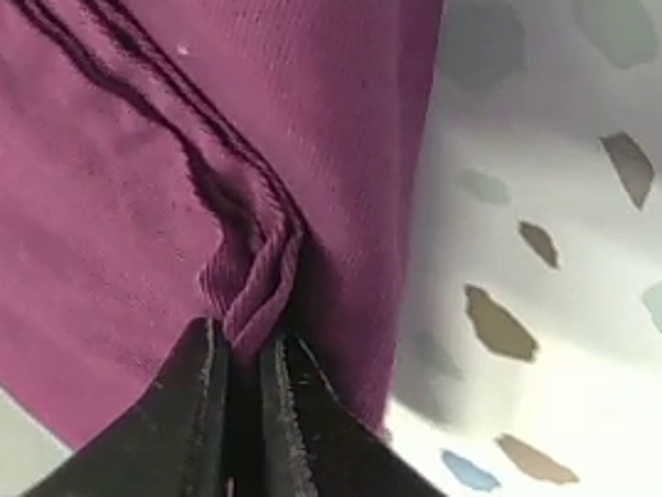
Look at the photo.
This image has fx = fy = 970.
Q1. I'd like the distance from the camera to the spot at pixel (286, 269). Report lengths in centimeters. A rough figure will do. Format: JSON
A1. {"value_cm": 14}

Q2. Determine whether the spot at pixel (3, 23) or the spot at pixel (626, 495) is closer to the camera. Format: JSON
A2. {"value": "spot at pixel (3, 23)"}

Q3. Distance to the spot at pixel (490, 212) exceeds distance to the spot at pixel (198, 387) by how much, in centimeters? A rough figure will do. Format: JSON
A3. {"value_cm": 8}

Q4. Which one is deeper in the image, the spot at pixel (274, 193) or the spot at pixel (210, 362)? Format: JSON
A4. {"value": "spot at pixel (274, 193)"}

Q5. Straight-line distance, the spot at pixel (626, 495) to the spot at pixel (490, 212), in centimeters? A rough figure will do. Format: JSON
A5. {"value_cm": 7}

